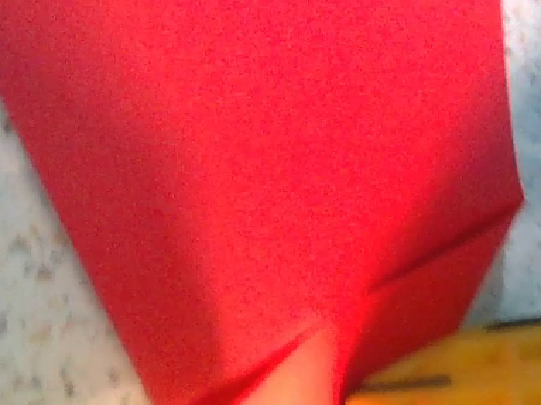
Need to know the nearer one: point (180, 373) or point (485, 148). -> point (180, 373)
Kindly provide the distance between point (497, 143) and point (485, 148). I need it in cm. -> 0.4
Find the real distance, not the image one, between point (500, 9) and point (103, 205). I need it in cm. -> 8.9
the camera and point (497, 143) less than 8.8 cm apart? -> no
If I'm looking through this camera, how far away is point (427, 28)? I need it in cm. -> 10.6
